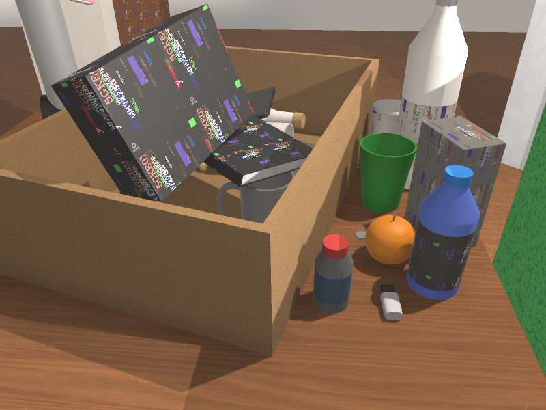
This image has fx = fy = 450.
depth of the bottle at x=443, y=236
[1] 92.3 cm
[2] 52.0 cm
2
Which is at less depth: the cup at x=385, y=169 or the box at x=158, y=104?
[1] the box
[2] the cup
1
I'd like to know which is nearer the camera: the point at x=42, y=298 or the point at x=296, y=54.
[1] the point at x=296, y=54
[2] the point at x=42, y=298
2
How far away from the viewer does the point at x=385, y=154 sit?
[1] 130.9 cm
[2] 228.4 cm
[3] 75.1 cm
3
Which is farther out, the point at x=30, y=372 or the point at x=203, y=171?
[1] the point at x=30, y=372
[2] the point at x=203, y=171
2
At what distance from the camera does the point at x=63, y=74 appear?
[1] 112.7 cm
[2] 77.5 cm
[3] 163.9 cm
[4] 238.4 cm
2
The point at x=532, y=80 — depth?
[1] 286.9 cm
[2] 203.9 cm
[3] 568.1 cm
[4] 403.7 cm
2
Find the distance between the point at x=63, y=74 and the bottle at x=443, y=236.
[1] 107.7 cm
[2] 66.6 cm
2
